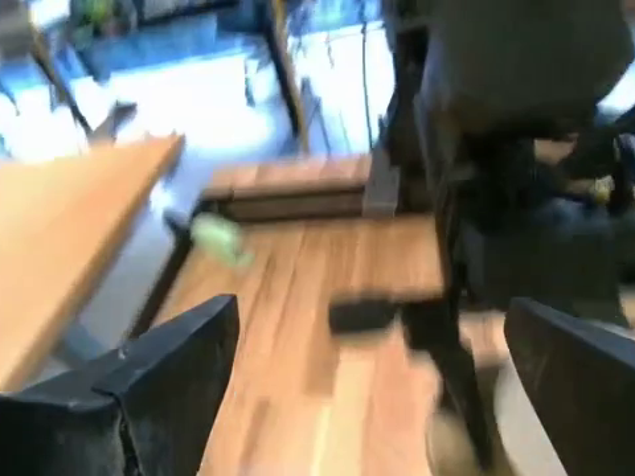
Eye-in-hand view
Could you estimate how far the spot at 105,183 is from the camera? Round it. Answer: roughly 81 cm
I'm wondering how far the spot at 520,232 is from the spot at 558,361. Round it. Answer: roughly 9 cm
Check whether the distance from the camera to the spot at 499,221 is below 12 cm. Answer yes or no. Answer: no
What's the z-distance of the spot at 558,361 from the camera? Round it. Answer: roughly 8 cm
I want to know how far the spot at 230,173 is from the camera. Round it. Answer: roughly 84 cm
